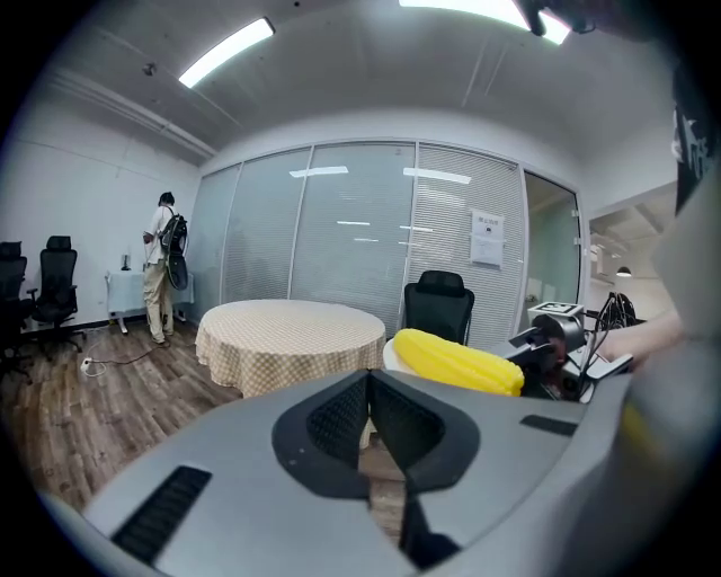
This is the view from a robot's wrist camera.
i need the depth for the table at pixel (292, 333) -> 0.63 m
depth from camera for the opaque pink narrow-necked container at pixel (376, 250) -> I can't spot any opaque pink narrow-necked container.
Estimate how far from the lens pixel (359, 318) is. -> 1.00 m
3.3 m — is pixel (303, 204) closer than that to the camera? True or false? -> true
